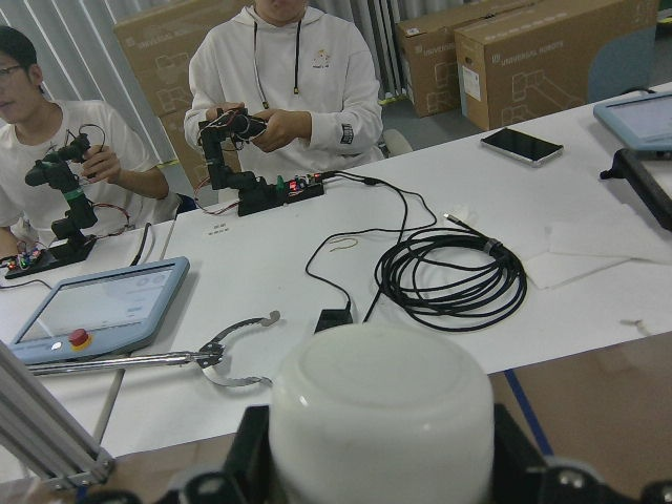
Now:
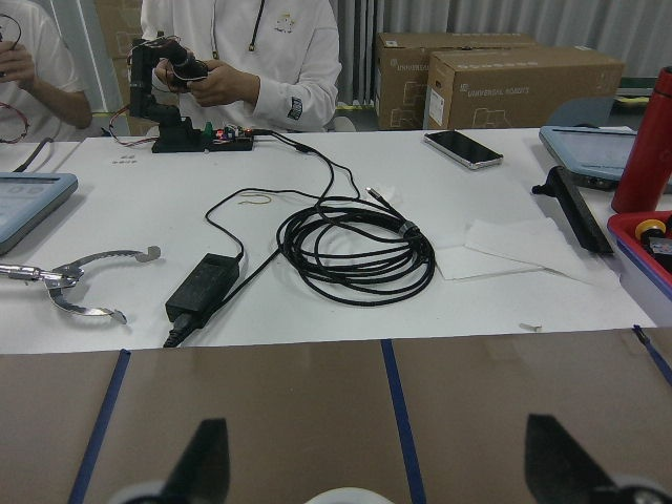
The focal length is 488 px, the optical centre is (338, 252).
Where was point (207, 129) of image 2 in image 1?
[279, 183]
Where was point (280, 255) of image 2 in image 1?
[383, 295]
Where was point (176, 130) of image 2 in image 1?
[255, 192]
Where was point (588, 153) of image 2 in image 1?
[648, 126]
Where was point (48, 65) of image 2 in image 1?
[122, 151]
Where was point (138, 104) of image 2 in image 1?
[217, 178]
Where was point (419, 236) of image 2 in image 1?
[505, 253]
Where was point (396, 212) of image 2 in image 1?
[477, 232]
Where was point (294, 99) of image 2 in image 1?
[344, 125]
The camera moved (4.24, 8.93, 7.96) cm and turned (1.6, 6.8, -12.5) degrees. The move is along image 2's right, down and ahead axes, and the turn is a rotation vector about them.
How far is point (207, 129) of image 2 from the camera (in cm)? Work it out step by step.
Same point in image 1: (279, 183)
Lens distortion: small
Without the rotation = (279, 183) rotated by (-1.6, -6.8, 12.5) degrees = (235, 178)
Shift in y = 178 - 129 = 49 px
Pixels from centre = 178 - 252 = -74 px
Depth = (focal length * move down - pixels from centre * move ahead) / shift = (488 * 8.93 - (-74) * 7.96) / 49 = (4357.84 - (-589.04)) / 49 = 4946.88 / 49 = 101.0 cm
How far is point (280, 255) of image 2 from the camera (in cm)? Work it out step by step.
Same point in image 1: (383, 295)
Lens distortion: small
Without the rotation = (383, 295) rotated by (-1.6, -6.8, 12.5) degrees = (314, 311)
Shift in y = 311 - 255 = 56 px
Pixels from centre = 311 - 252 = 59 px
Depth = (focal length * move down - pixels from centre * move ahead) / shift = (488 * 8.93 - 59 * 7.96) / 56 = (4357.84 - 469.64) / 56 = 3888.2 / 56 = 69.4 cm
